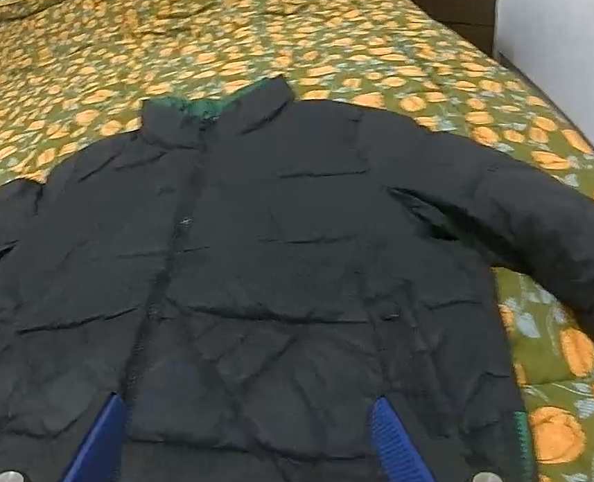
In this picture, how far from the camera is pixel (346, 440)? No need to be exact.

23 centimetres

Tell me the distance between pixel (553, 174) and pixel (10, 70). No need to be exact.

154 centimetres

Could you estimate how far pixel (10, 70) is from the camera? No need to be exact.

114 centimetres

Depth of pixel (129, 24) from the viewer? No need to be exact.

121 centimetres

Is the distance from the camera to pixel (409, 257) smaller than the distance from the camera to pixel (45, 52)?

Yes

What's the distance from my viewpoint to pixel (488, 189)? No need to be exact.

37 centimetres

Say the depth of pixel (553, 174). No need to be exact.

43 centimetres

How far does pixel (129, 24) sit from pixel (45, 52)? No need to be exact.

31 centimetres

